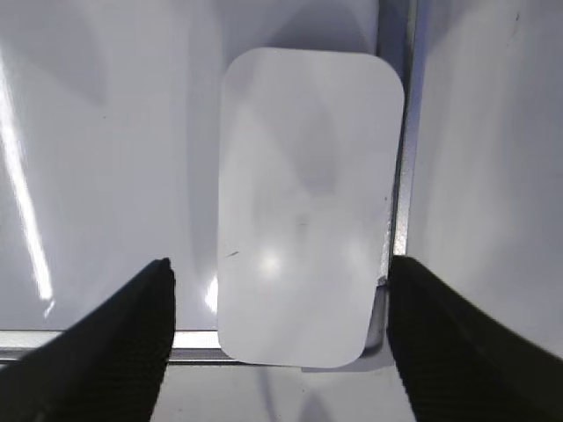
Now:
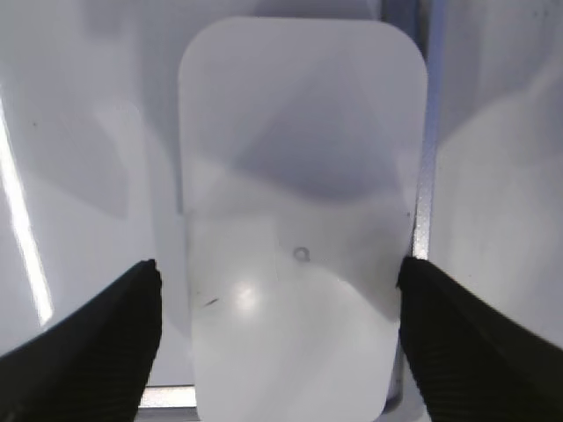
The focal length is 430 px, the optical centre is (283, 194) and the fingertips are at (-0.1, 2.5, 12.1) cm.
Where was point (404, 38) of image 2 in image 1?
[389, 71]
